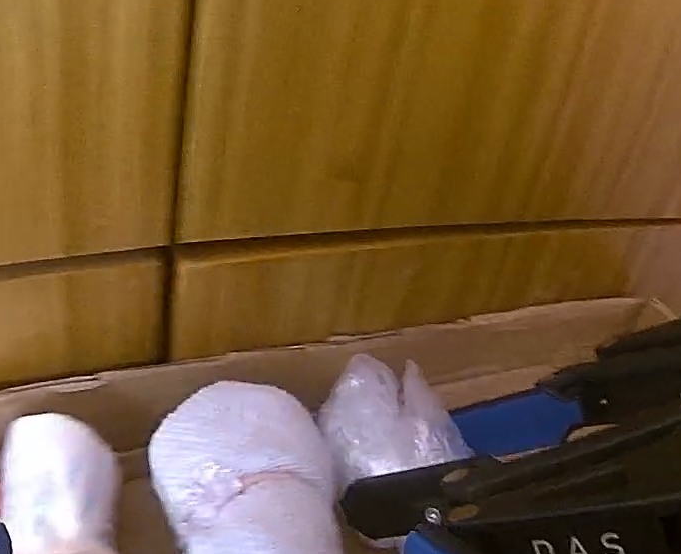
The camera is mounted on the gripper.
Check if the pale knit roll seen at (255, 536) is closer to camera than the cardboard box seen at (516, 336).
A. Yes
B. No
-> A.
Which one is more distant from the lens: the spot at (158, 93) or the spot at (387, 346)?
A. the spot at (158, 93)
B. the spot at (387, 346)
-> B.
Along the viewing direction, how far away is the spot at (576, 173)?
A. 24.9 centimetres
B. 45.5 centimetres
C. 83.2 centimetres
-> A.
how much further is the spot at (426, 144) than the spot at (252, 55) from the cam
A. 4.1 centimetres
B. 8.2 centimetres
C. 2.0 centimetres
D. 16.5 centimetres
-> A.
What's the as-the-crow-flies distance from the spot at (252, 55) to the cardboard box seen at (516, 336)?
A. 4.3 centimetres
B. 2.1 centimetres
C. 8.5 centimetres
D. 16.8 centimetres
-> D.
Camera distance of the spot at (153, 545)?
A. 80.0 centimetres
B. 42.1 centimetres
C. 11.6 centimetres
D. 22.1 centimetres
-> D.
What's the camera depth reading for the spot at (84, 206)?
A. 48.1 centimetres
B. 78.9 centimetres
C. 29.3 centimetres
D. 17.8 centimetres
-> D.
